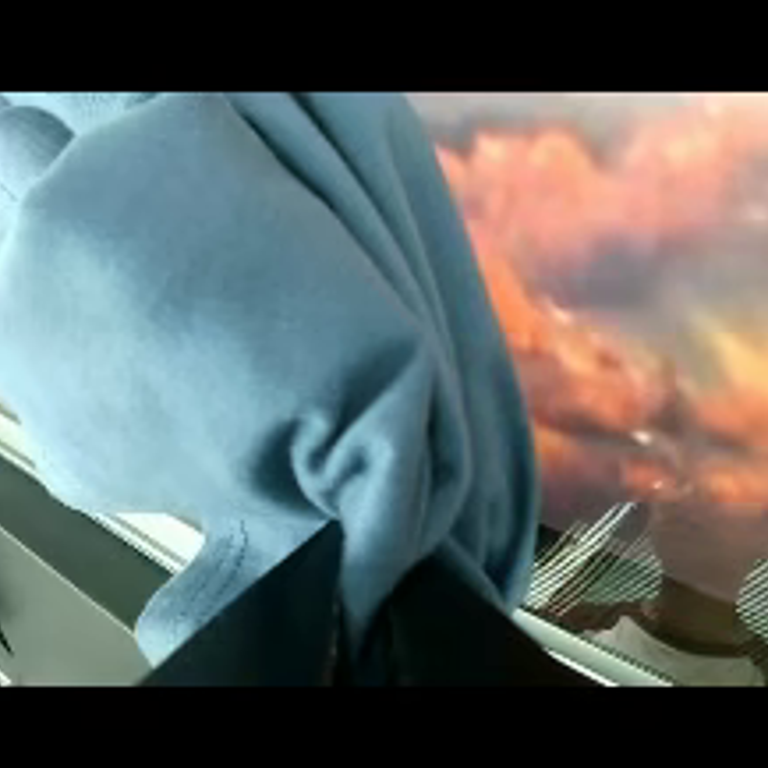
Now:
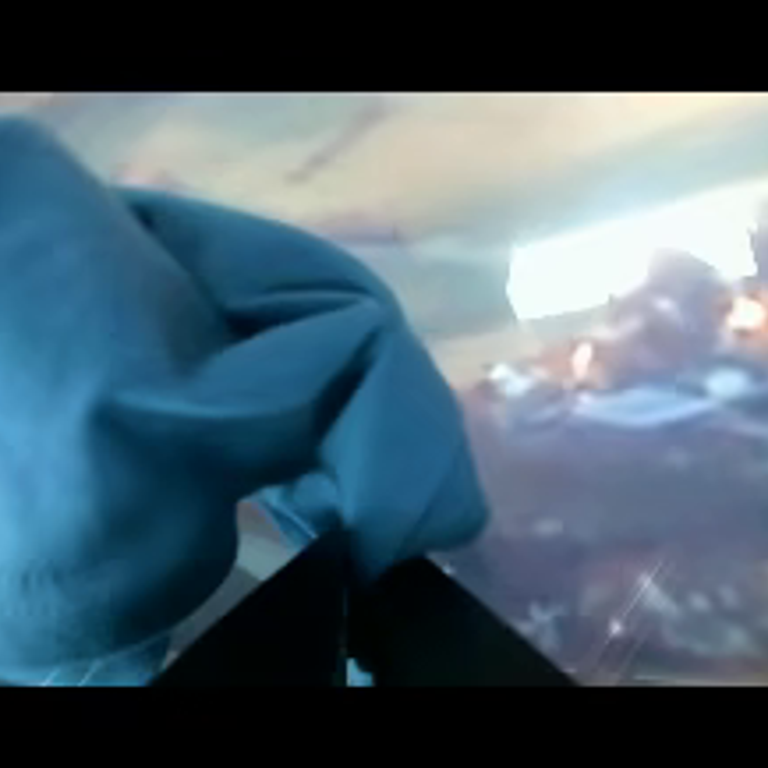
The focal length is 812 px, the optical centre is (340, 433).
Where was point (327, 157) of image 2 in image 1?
out of view
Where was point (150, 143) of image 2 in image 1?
out of view
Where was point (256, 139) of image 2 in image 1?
out of view
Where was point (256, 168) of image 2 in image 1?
out of view
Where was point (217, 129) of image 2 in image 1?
out of view
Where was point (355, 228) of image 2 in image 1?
out of view
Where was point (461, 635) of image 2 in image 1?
on the gripper
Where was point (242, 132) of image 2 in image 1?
out of view
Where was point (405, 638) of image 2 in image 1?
on the gripper
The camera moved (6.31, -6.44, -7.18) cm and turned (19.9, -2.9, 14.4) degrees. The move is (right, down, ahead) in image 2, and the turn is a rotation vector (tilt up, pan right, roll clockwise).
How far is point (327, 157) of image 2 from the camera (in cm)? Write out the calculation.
In image 1: out of view, so can't triangulate
Depth by eye ~ 16.6 cm
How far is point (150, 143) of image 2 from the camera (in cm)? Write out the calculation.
In image 1: out of view, so can't triangulate
Depth by eye ~ 19.5 cm
